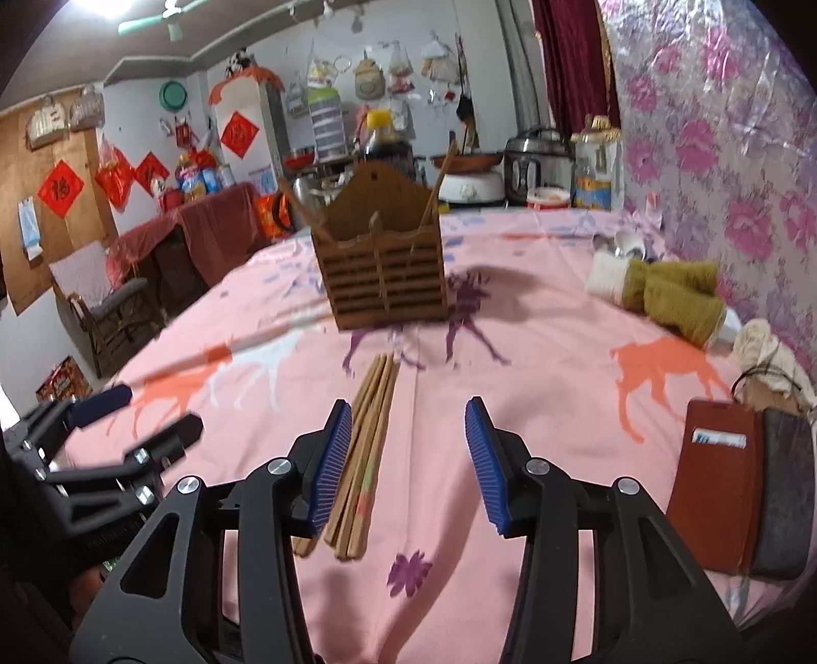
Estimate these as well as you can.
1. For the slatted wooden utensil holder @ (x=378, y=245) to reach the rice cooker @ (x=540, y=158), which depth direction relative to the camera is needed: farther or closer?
Farther
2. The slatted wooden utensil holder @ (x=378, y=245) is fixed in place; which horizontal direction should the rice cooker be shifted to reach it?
Left
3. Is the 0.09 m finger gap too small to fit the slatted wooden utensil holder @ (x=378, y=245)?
Yes
